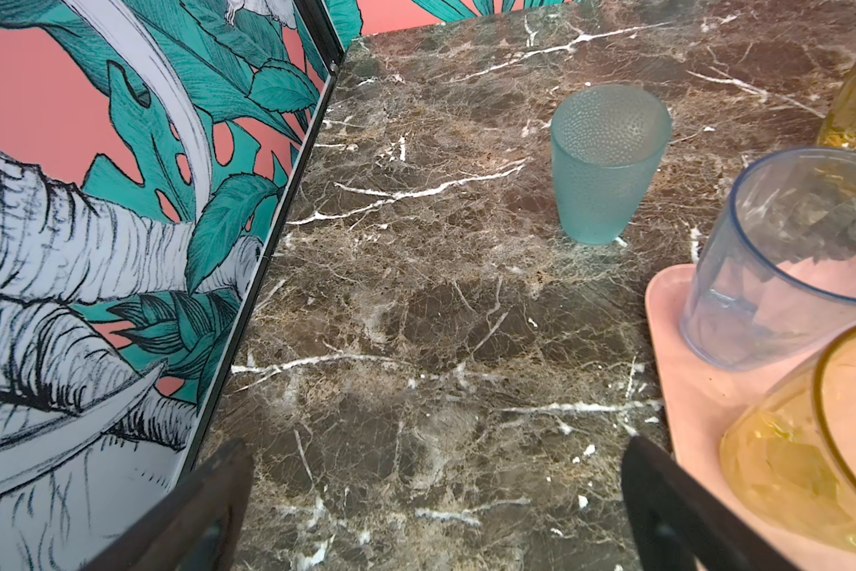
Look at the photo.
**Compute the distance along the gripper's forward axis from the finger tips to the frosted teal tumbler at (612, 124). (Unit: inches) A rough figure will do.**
9

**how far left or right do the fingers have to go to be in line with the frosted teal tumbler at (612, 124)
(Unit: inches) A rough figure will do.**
right 5

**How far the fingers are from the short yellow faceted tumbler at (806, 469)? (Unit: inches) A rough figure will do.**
7

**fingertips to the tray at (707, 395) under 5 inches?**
No.

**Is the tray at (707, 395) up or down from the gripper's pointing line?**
down

